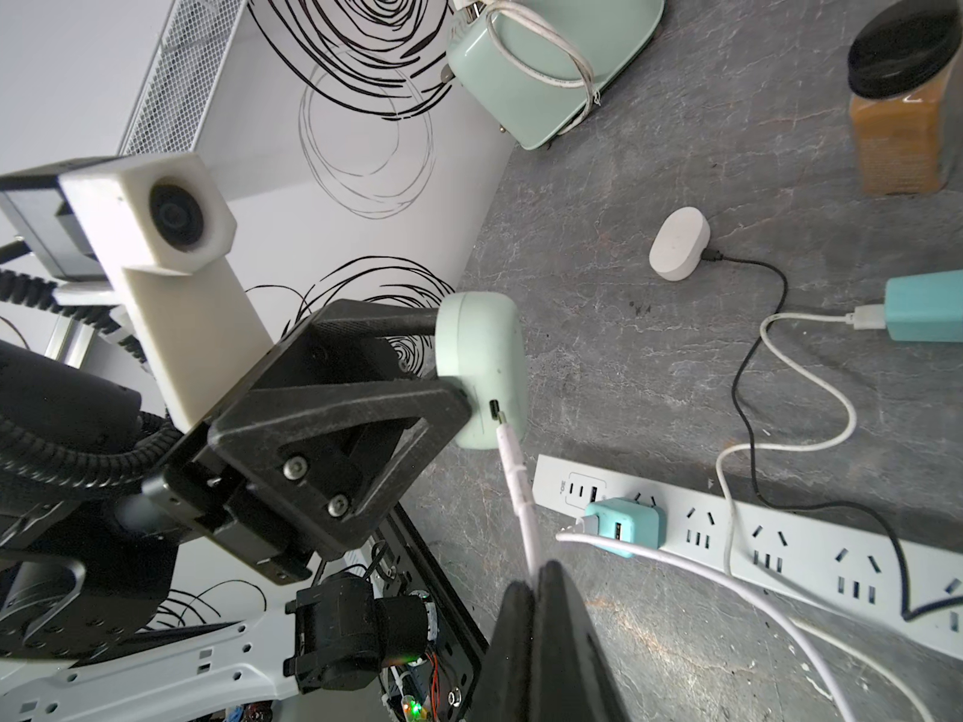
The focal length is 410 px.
1. Which one is less deep in the scene, the small dark port or the white case? Answer in JSON.
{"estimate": "small dark port"}
2. Please estimate how far the loose teal charger at pixel column 940, row 305 lies from the small dark port at pixel column 495, row 410. Report lengths in mm. Answer in JSON.
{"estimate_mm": 234}
3. I need the width of the white case. Report lengths in mm. Answer in JSON.
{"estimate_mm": 45}
